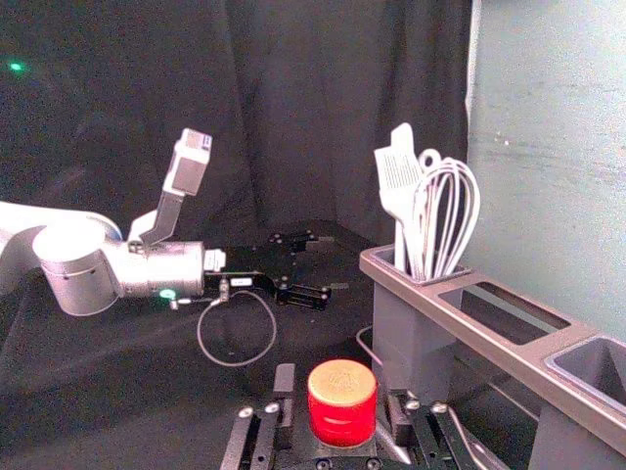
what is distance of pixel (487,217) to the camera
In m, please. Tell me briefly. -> From the viewpoint of this photo, pixel (487,217) is 0.868 meters away.
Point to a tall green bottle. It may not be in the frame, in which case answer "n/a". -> n/a
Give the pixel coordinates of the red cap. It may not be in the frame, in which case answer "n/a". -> (342,403)
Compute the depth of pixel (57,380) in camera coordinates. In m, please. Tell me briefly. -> From the lens, pixel (57,380) is about 0.412 meters away.
